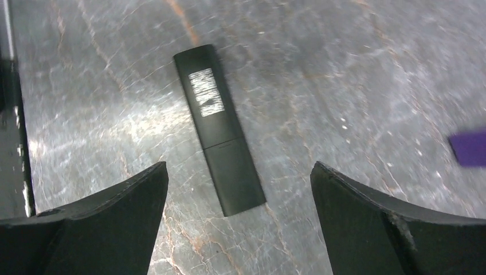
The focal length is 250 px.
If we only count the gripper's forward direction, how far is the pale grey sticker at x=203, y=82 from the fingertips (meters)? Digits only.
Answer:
0.094
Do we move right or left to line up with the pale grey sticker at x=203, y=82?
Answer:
left
